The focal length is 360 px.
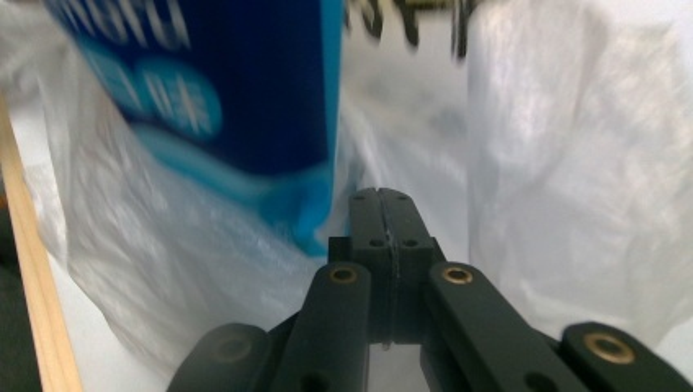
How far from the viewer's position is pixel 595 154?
156 mm

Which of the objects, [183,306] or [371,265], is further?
[183,306]

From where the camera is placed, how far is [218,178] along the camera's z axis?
8.5 cm

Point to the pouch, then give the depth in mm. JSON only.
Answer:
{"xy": [247, 90], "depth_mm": 58}

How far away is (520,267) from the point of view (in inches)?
5.21

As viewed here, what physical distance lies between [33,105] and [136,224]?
134 mm

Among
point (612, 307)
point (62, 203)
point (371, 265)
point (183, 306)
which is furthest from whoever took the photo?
point (62, 203)

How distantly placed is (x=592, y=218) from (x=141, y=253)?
0.624 ft

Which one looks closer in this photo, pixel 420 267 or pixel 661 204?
pixel 420 267

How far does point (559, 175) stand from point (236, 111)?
140 millimetres

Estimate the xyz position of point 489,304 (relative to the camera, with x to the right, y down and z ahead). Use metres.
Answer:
(0.025, 0.019, 0.062)

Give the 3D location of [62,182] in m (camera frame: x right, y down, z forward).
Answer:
(-0.147, -0.007, 0.183)

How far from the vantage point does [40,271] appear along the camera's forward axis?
17.3cm

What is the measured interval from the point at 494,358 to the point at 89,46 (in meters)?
0.082

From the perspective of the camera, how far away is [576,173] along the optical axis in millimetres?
150

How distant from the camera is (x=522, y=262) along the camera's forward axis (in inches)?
5.24

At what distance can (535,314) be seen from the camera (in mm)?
123

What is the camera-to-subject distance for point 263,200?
0.088 meters
